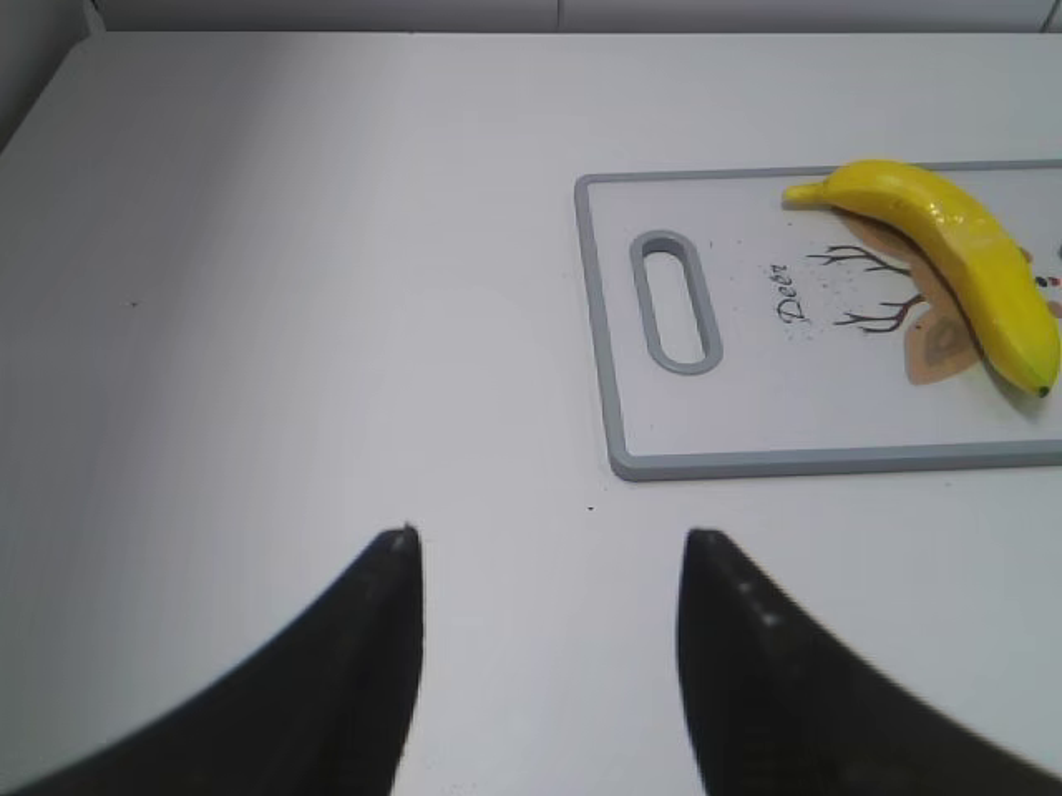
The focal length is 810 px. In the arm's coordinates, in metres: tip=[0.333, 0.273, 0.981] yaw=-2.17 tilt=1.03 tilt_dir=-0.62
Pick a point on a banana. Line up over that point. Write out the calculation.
Banana: at (968, 244)
Spot straight below the gripper: below the picture
Gap right in the picture ≈ 0.238 m
Gap up in the picture ≈ 0.285 m
Picture right, in the arm's axes = (cos(yaw), sin(yaw)) = (cos(-2.17), sin(-2.17)) = (-0.564, -0.826)
Picture up, in the arm's axes = (-sin(yaw), cos(yaw)) = (0.826, -0.564)
Move = gap right * picture right + gap up * picture up = 0.238 * (-0.564, -0.826) + 0.285 * (0.826, -0.564) = (0.101, -0.357) m
Goal = tip + move = (0.333, 0.273) + (0.101, -0.357) = (0.434, -0.084) m
Length of the move = sqrt(0.101^2 + (-0.357)^2) = 0.371 m
Lined up before the move (within 0.02 m)? 0.371 >= 0.02, so no
